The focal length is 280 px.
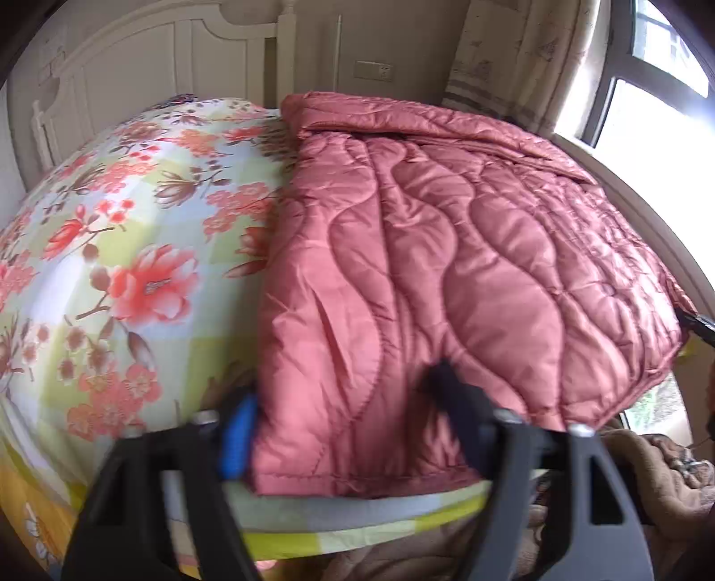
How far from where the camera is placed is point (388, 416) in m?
0.103

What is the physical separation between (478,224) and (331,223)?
0.110 m

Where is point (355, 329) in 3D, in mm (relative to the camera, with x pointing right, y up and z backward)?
(0, -15, -120)

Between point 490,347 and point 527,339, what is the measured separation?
0.082 ft

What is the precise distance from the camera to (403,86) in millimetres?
984

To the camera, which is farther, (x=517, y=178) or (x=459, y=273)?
(x=517, y=178)

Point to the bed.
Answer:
(111, 267)

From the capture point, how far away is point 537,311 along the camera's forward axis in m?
0.138

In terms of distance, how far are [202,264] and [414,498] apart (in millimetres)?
180

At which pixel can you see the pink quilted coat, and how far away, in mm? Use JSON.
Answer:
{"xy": [447, 250], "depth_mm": 169}

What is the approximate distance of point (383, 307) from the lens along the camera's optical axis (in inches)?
5.20

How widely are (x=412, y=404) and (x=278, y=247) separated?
10.4 cm

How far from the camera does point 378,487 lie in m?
0.088

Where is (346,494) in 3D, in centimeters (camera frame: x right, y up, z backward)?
(-0.4, -7.7, -8.7)

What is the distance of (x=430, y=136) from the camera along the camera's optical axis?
29.2 centimetres

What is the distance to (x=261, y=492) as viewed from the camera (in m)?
0.073

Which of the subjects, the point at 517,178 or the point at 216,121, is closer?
the point at 517,178

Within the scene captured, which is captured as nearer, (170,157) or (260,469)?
(260,469)

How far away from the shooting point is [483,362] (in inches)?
4.78
